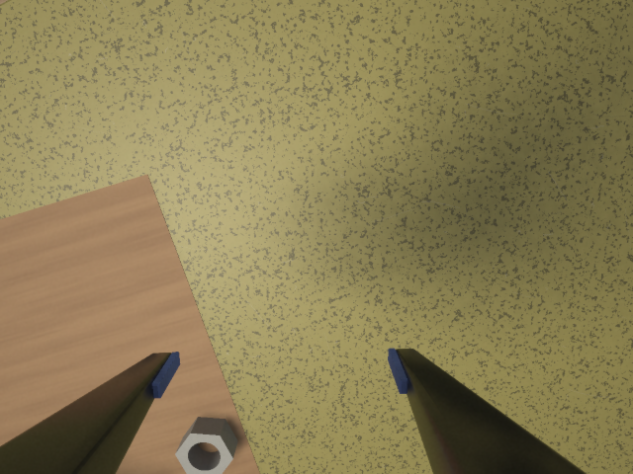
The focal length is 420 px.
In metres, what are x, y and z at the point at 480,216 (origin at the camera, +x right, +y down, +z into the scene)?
(0.099, -0.012, 0.252)

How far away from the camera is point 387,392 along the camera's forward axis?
275 mm

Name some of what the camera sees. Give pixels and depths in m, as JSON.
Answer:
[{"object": "nut", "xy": [204, 458], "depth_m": 0.276}]

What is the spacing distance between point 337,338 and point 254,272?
0.224 feet

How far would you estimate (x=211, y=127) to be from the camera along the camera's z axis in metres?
0.241

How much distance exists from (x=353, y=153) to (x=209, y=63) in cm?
9.6

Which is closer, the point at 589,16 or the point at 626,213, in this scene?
the point at 589,16

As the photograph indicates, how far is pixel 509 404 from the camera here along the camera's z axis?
277 mm

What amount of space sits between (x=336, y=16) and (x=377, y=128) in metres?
0.065

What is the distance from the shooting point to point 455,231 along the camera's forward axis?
254mm

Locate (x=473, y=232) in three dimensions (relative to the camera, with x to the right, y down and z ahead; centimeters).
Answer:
(9.6, -0.3, 25.4)

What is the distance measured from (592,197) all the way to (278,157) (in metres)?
0.190

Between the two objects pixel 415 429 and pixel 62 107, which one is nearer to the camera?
pixel 62 107

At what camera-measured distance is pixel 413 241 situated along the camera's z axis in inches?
10.04

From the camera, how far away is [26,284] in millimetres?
259

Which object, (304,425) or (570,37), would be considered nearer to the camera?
(570,37)

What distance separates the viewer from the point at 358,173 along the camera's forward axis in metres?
0.247

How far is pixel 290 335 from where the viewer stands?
267 millimetres
